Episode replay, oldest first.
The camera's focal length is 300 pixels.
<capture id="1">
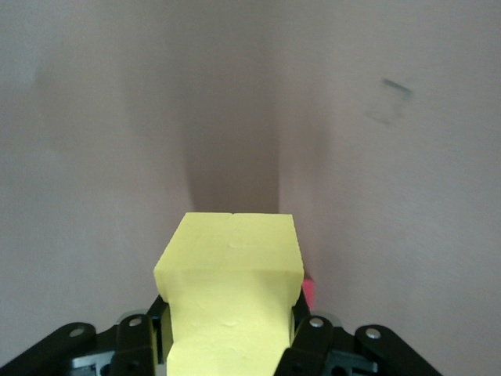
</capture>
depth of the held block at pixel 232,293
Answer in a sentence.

The camera is separated from the held block at pixel 232,293 by 0.126 m.

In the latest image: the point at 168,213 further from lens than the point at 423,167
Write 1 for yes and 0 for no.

1

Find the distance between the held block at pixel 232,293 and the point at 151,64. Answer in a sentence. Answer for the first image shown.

The estimated distance from the point at 151,64 to the held block at pixel 232,293 is 0.181 m.

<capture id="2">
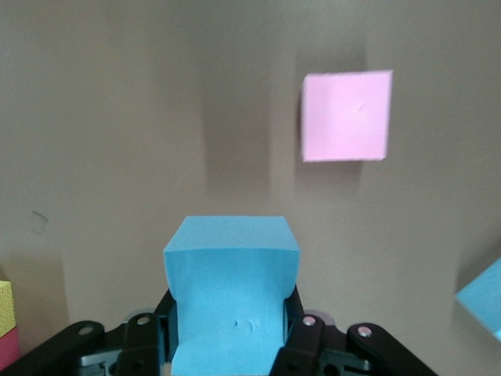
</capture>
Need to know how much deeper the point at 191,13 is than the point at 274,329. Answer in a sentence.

With the point at 274,329 set to zero depth, the point at 191,13 sits at 0.142 m.

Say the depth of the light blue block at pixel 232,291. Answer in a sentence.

Seen from the camera, the light blue block at pixel 232,291 lies at a depth of 0.130 m.

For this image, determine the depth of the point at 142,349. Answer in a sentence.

The camera is separated from the point at 142,349 by 0.092 m.

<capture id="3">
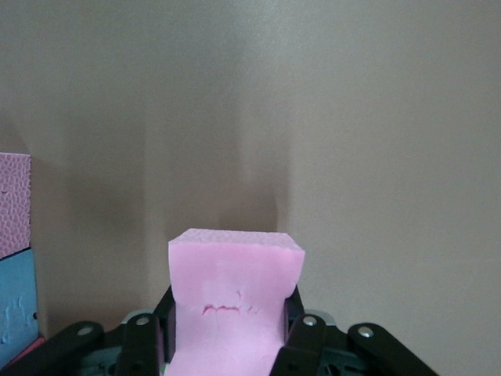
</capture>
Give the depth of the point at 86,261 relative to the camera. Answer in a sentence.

Measured from the camera, the point at 86,261 is 0.198 m away.

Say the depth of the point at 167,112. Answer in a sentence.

The camera sees the point at 167,112 at a depth of 0.194 m.

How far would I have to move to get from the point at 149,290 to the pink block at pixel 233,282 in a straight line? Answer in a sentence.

Measured point to point, the point at 149,290 and the pink block at pixel 233,282 are 0.095 m apart.

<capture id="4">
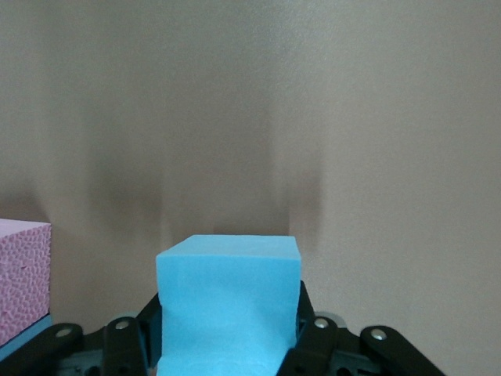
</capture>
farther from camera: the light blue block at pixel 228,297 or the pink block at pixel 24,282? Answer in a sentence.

In terms of distance to the camera, between the light blue block at pixel 228,297 and the pink block at pixel 24,282 the larger belongs to the pink block.

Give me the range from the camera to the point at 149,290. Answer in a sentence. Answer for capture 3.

The image puts the point at 149,290 at a depth of 0.203 m.

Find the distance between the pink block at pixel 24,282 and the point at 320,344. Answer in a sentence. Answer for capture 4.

The real-world distance between the pink block at pixel 24,282 and the point at 320,344 is approximately 0.171 m.

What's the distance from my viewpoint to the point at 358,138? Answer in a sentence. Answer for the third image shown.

The depth of the point at 358,138 is 0.205 m.

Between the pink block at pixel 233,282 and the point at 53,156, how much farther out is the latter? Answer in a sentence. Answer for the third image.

The point at 53,156 is more remote from the camera than the pink block at pixel 233,282 by 0.056 m.

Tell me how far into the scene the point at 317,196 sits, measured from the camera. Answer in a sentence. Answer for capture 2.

From the lens, the point at 317,196 is about 0.296 m away.

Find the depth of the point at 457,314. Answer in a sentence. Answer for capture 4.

The depth of the point at 457,314 is 0.192 m.

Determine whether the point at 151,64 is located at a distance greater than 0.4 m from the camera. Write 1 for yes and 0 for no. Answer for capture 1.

0

